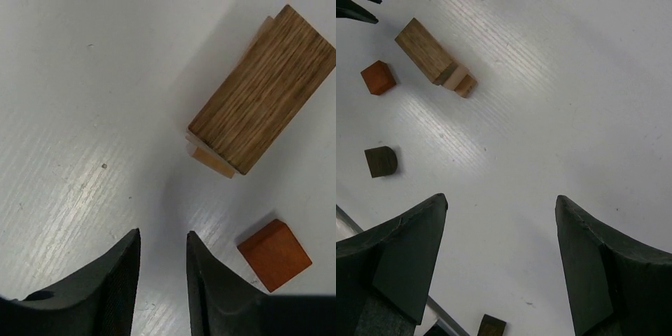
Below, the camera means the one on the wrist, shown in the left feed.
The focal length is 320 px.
What is the true length of the wood block tower at (x=265, y=90), not its size in pixels?

~7.9 centimeters

width of the wood block tower at (x=265, y=90)?

~2.9 centimeters

Where along the depth axis is the wood block tower at (x=265, y=90), counting from the camera?

~12.1 centimeters

